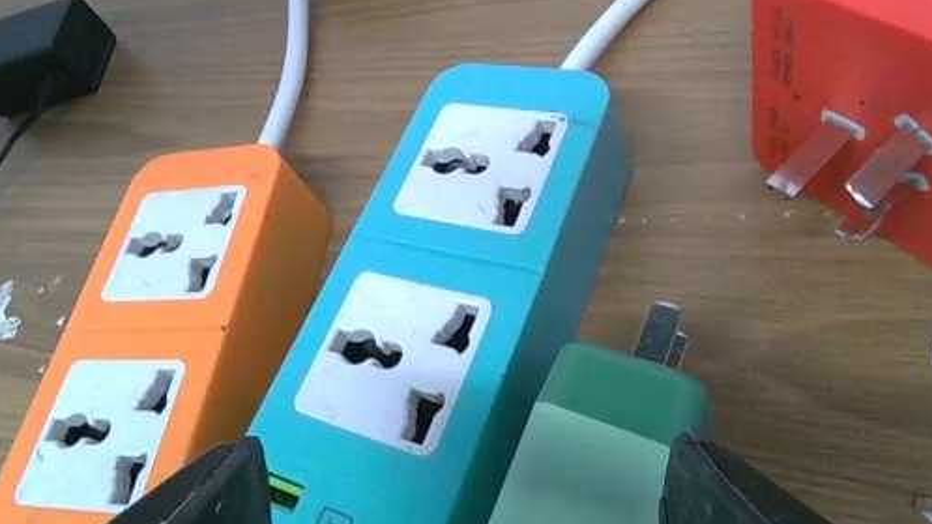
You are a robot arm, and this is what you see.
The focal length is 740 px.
<question>Discarding the one that sits lower in the picture, which of the teal power strip at (395, 408) or the orange power strip at (201, 287) is kept?</question>
<answer>the orange power strip</answer>
<question>If tape were laid horizontally from the left edge of the picture, which would it reach using less tape, the teal power strip at (395, 408) or the orange power strip at (201, 287)?</question>
<answer>the orange power strip</answer>
<question>To swap the places of the teal power strip at (395, 408) and the orange power strip at (201, 287), which way in the image must the teal power strip at (395, 408) move, left or right?</question>
<answer>left</answer>
